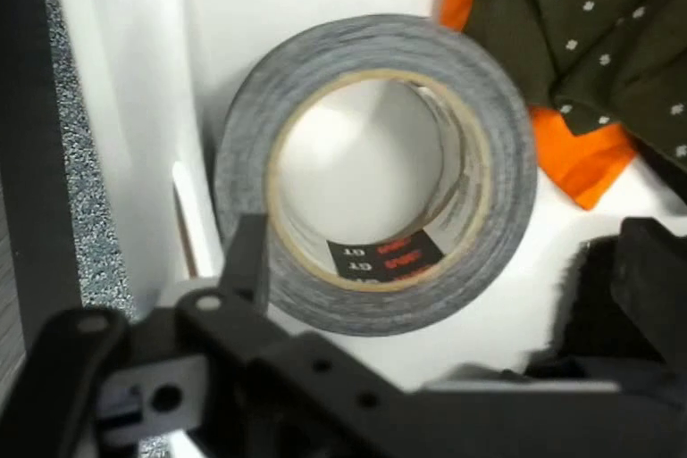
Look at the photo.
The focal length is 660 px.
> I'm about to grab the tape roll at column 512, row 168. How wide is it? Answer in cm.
11.5
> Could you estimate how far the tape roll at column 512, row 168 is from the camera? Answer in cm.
23.7
